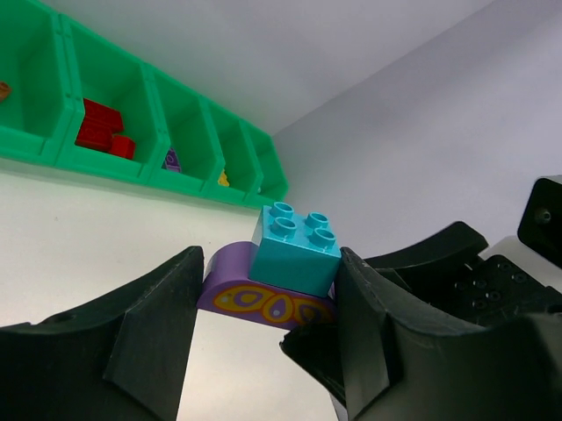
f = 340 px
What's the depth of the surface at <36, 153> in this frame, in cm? Maybe 35 cm.
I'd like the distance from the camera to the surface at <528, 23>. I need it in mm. Close to 632 mm.
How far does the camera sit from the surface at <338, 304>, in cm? The depth is 13 cm.
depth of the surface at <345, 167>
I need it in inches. It's 31 in away.
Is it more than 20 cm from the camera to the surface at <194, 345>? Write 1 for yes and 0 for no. 1
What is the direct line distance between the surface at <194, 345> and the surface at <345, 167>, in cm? Roughly 50 cm.
